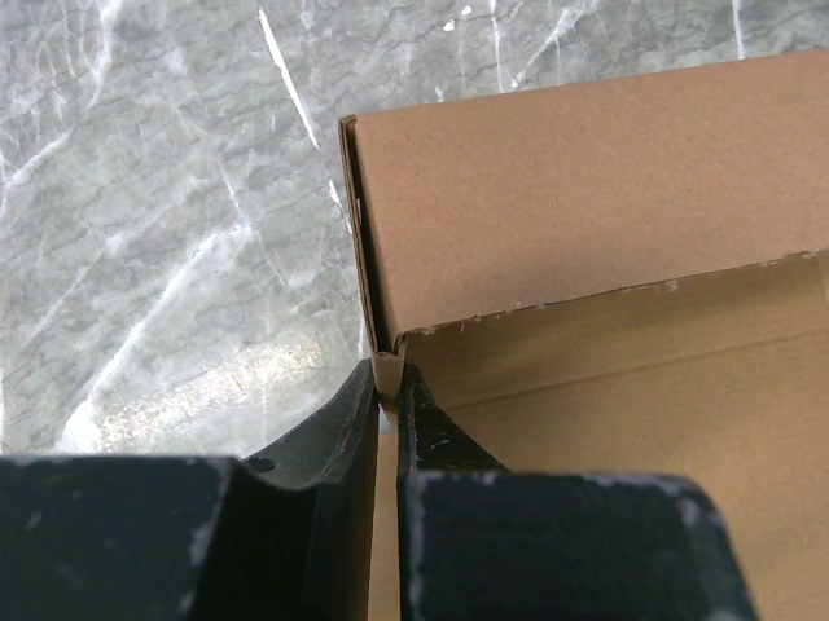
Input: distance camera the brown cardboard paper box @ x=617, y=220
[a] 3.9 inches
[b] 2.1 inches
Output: [a]
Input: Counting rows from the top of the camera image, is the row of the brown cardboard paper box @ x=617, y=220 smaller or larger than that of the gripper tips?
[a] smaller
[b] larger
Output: [a]
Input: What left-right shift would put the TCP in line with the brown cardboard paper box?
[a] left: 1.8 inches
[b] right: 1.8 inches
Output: [b]
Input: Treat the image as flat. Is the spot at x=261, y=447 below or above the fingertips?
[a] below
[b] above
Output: [a]
